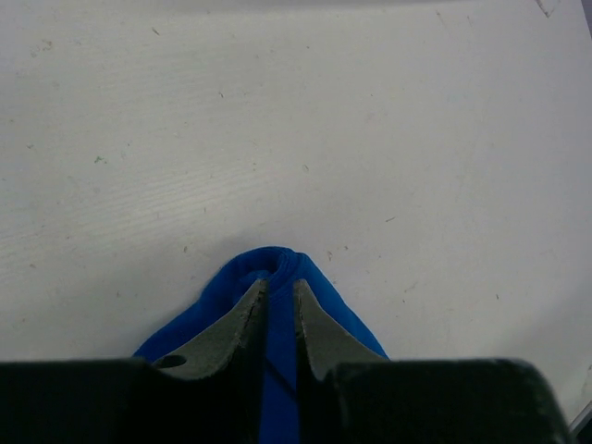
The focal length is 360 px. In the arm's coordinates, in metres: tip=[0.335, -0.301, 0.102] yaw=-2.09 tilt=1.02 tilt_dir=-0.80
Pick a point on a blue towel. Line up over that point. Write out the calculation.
Blue towel: at (280, 265)
Spot straight below the gripper: (233, 278)
Error right in the image: about 0.028 m
Error up in the image: about 0.008 m
Image right, in the arm's axes = (cos(yaw), sin(yaw)) = (cos(-2.09), sin(-2.09)) = (-0.496, -0.868)
Image up, in the arm's axes = (-sin(yaw), cos(yaw)) = (0.868, -0.496)
Move = error right * image right + error up * image up = 0.028 * (-0.496, -0.868) + 0.008 * (0.868, -0.496) = (-0.007, -0.028) m
Target = tip + move = (0.335, -0.301) + (-0.007, -0.028) = (0.328, -0.329) m
Distance to move = sqrt((-0.007)^2 + (-0.028)^2) = 0.029 m
Already lined up (within 0.02 m)? 0.029 >= 0.02, so no
